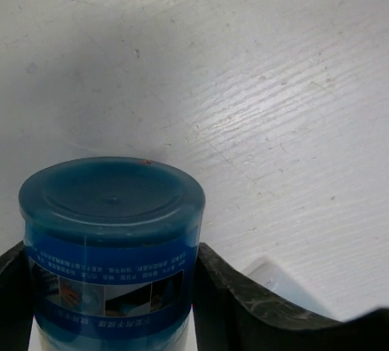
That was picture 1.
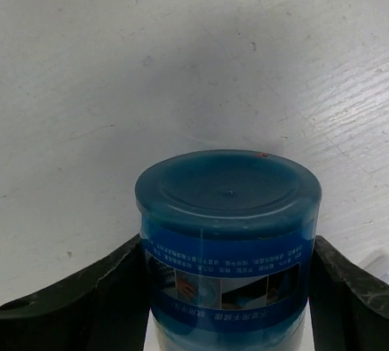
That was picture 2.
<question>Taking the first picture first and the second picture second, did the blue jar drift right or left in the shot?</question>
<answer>right</answer>
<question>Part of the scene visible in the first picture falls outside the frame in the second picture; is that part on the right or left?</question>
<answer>right</answer>
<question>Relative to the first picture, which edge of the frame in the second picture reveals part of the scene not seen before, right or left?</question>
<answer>left</answer>
